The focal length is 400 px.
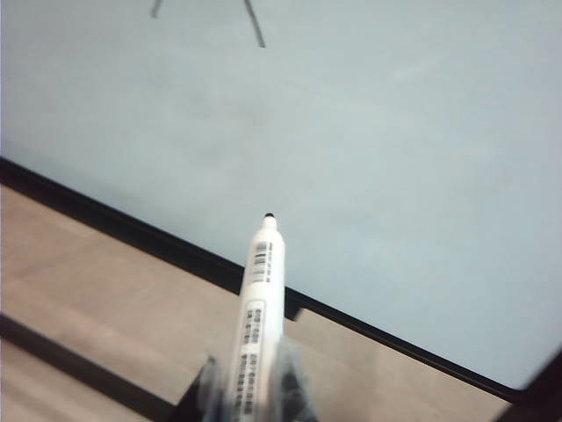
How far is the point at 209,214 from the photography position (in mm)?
408

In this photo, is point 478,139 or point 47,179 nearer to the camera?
point 478,139

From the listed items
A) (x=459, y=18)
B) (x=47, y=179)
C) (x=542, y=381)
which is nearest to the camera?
(x=459, y=18)

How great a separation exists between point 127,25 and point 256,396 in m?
0.359

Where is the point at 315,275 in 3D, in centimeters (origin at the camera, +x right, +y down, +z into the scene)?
(2.9, 6.4, 38.9)

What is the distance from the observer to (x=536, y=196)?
0.935 ft

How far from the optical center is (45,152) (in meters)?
0.461

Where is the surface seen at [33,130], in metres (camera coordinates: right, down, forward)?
(-0.284, -0.089, 0.452)

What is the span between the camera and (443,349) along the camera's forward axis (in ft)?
1.223

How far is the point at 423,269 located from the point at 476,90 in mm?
151

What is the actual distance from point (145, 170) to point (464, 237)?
0.310 meters

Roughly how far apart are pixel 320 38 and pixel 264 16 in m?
0.047

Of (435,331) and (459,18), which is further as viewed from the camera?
(435,331)

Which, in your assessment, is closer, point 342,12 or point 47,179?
point 342,12

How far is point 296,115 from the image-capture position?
32.7cm

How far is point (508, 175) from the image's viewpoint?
28.6 cm

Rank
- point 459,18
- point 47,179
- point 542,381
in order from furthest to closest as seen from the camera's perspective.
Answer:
1. point 47,179
2. point 542,381
3. point 459,18

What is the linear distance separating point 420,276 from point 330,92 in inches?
6.85

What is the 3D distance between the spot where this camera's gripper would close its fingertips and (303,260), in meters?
0.293

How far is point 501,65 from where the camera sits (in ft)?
0.847

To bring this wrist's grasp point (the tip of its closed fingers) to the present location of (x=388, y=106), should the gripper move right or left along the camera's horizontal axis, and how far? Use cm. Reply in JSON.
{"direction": "right", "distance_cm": 8.5}

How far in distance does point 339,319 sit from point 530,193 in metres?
0.207

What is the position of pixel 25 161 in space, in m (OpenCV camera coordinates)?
(-0.312, -0.058, 0.480)

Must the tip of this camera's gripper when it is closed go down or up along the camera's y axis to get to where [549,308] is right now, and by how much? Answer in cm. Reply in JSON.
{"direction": "down", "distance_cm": 4.1}

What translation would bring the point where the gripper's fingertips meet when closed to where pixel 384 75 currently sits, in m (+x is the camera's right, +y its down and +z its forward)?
(0.080, -0.134, 0.192)

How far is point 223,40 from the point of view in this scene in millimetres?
324

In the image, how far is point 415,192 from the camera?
31.6 cm
